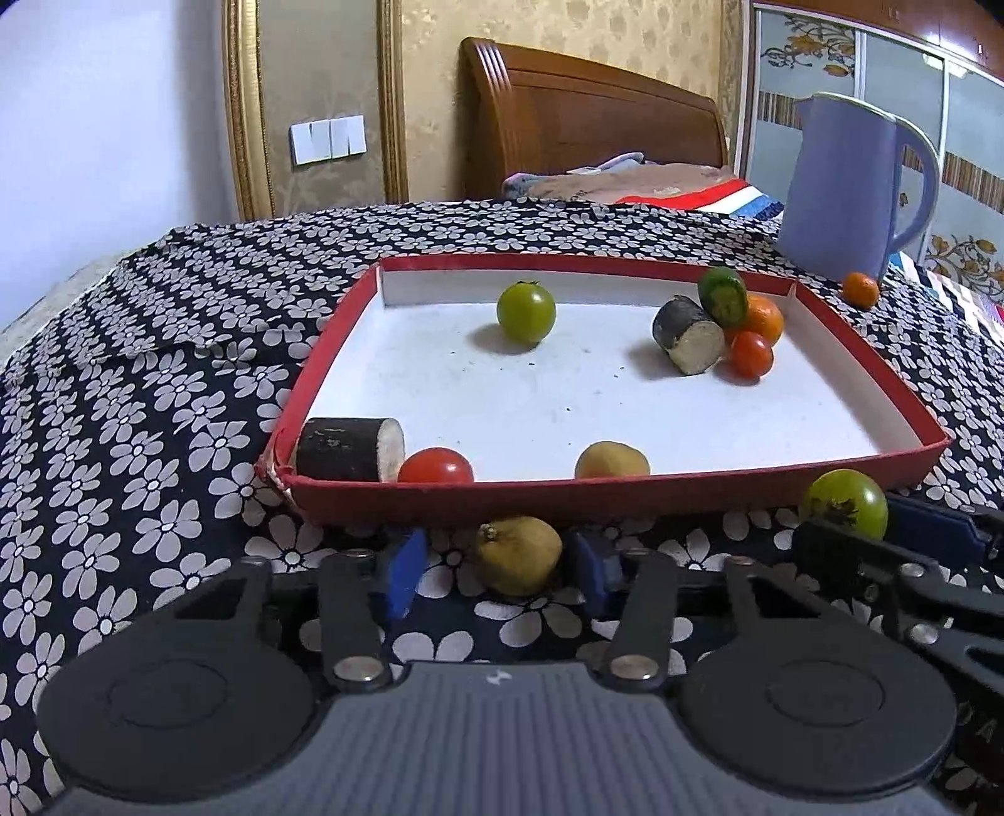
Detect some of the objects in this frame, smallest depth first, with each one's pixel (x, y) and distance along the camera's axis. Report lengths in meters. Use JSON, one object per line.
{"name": "black cylindrical vegetable piece", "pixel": [328, 449], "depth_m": 0.157}
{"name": "red cherry tomato", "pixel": [437, 464], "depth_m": 0.165}
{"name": "red white shallow box", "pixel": [594, 422], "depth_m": 0.219}
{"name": "green cucumber piece", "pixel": [723, 294], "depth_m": 0.236}
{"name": "black cylindrical vegetable piece", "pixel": [693, 341], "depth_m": 0.237}
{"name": "red cherry tomato", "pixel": [752, 358], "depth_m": 0.240}
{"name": "small orange fruit", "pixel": [763, 318], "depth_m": 0.251}
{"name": "small orange fruit", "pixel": [860, 290], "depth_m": 0.365}
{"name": "blue plastic pitcher", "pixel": [841, 205], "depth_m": 0.392}
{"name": "white light switch", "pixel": [310, 141], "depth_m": 0.802}
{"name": "white light switch", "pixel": [338, 127], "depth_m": 0.829}
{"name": "white light switch", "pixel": [356, 124], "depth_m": 0.854}
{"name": "wooden bed headboard", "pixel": [534, 110], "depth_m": 1.123}

